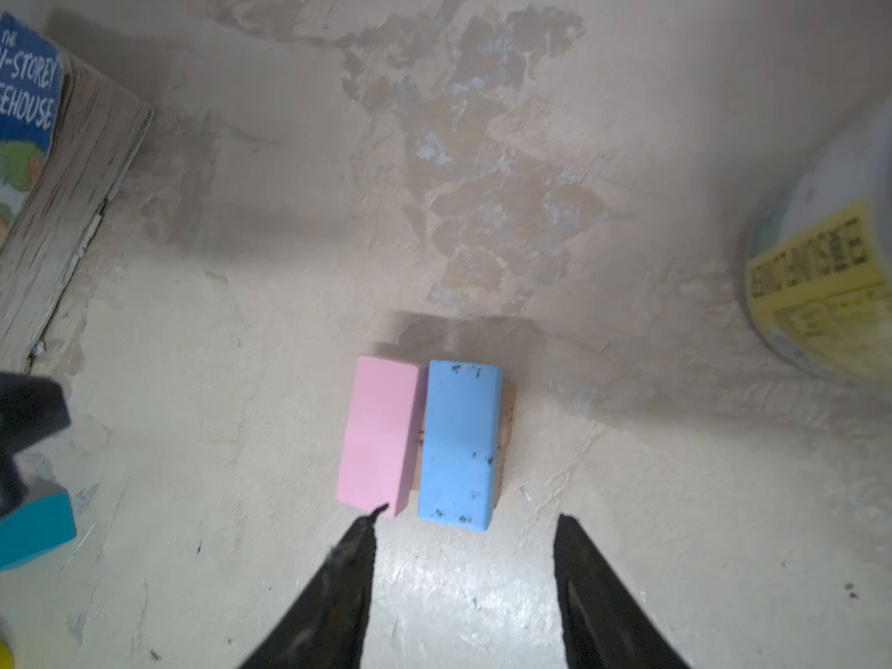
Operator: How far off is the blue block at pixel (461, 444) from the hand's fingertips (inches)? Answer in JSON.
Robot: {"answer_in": 2.2}
